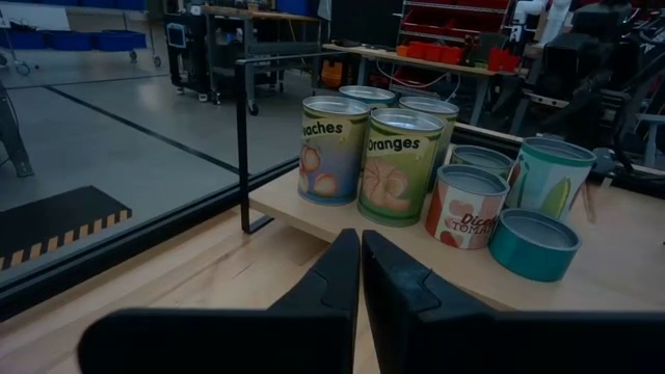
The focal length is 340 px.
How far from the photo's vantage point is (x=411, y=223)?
13.08 inches

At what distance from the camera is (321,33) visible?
3.539 m

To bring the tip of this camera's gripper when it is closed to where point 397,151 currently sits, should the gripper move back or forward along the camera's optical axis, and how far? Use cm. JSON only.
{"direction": "forward", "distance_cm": 18.0}

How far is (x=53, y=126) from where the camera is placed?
2722 mm

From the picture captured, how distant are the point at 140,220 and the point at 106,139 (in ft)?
4.183

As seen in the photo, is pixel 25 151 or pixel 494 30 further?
pixel 494 30

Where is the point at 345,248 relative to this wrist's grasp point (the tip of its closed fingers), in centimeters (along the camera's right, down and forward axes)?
(-0.7, -0.4, -2.1)

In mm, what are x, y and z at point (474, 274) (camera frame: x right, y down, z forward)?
(115, 70, 276)

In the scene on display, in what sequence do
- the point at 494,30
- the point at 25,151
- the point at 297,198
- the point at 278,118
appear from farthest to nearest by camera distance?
the point at 278,118 > the point at 494,30 > the point at 25,151 > the point at 297,198

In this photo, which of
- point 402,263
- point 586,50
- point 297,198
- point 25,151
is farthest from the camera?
point 25,151

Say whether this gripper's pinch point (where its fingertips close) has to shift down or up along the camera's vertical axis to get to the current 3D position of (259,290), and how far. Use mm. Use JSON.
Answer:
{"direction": "down", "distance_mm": 70}

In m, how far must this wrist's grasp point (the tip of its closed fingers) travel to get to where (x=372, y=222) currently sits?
0.222

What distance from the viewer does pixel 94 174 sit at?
2124mm

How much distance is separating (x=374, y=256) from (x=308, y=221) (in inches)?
9.42

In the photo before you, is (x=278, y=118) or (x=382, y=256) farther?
(x=278, y=118)

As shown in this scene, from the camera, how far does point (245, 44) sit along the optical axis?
318.7cm

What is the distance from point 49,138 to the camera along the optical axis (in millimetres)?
2515

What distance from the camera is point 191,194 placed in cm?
200.4

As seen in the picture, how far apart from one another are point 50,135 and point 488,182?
3.258m

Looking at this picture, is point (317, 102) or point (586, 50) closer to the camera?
point (317, 102)

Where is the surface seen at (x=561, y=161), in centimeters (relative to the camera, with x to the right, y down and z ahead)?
(20.5, -2.6, 30.1)

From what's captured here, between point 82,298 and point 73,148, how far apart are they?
9.049 ft

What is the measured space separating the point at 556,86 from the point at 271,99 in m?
3.745

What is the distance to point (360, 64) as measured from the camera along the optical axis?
3315mm

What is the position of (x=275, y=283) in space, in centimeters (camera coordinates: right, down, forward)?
(-5.5, 8.5, 31.0)

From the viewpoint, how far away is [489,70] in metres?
2.541

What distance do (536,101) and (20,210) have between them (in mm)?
2339
